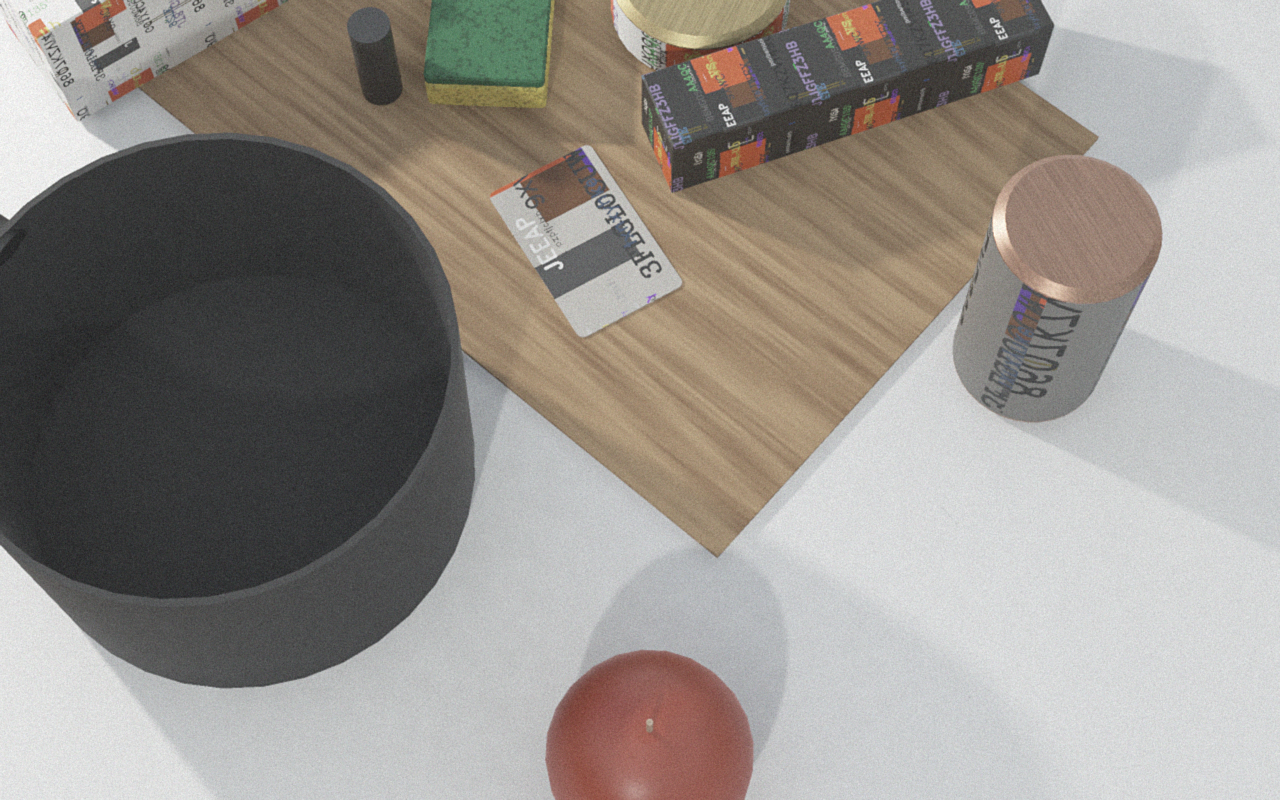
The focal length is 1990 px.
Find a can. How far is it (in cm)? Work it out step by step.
Pixel: (1054, 286)
Edges: (977, 263), (1130, 314)
Size in pixels = √((1130 - 977)² + (314 - 263)²) = 161 px
True size ≈ 6.3 cm
Depth = focal length · true size / size in pixels = 1990 · 6.3 / 161 = 77.9 cm
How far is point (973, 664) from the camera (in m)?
0.827
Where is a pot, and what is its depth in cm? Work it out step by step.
Pixel: (229, 407)
Edges: (237, 133), (237, 687)
Size in pixels = 687 - 133 = 554 px
True size ≈ 22.4 cm
Depth = focal length · true size / size in pixels = 1990 · 22.4 / 554 = 80.5 cm
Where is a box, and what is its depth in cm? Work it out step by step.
Pixel: (834, 80)
Edges: (648, 136), (1045, 8)
Size in pixels = √((1045 - 648)² + (136 - 8)²) = 417 px
True size ≈ 19.0 cm
Depth = focal length · true size / size in pixels = 1990 · 19.0 / 417 = 90.7 cm
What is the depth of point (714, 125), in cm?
88.4
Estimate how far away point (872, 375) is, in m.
0.879
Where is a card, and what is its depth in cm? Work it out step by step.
Pixel: (585, 241)
Edges: (536, 271), (633, 209)
Size in pixels = √((633 - 536)² + (271 - 209)²) = 115 px
True size ≈ 5.4 cm
Depth = focal length · true size / size in pixels = 1990 · 5.4 / 115 = 93.4 cm
